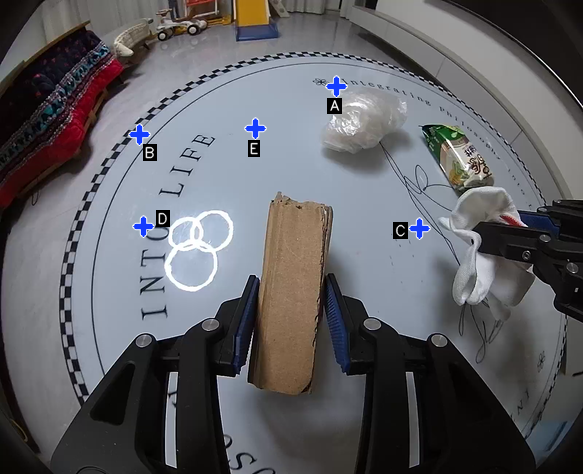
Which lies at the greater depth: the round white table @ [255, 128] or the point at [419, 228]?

The round white table @ [255, 128]

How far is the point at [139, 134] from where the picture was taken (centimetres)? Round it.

21 centimetres

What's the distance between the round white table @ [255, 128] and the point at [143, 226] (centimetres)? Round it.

15 centimetres

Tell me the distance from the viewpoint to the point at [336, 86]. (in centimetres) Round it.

27 centimetres

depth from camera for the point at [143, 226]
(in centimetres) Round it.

16 centimetres

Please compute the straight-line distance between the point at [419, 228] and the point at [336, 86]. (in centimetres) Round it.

23 centimetres

